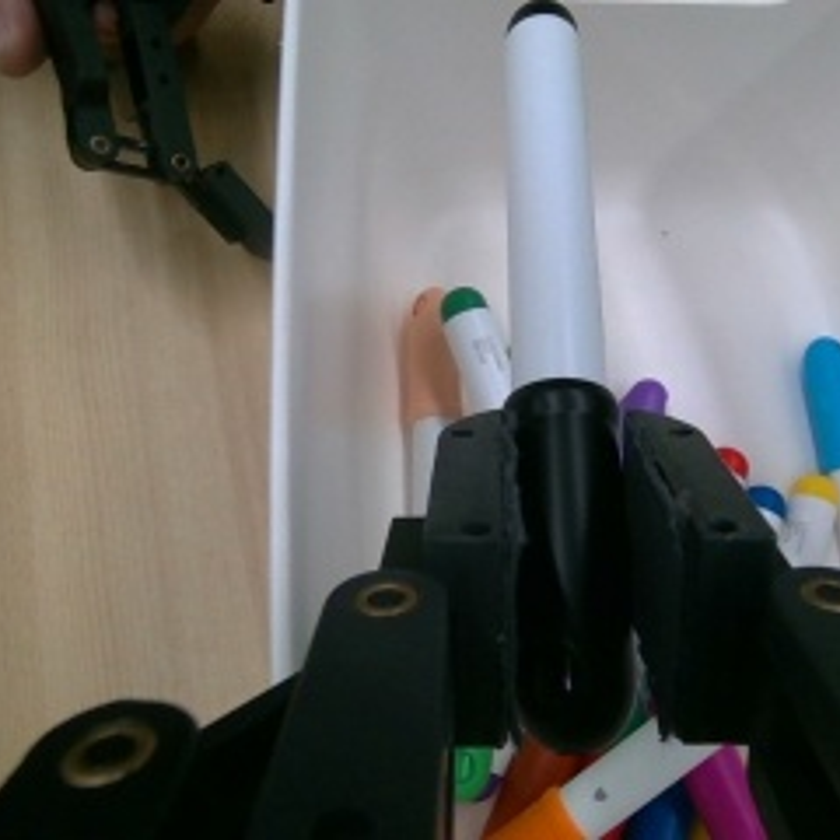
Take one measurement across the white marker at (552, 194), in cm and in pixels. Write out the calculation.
Actual size ≈ 1.3 cm
Edge pixels: (509, 196), (590, 193)
Size in the image = √((590 − 509)² + (196 − 193)²) = 81 px
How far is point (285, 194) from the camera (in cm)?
10.4
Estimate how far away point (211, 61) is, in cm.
29.2
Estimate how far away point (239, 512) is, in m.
0.237
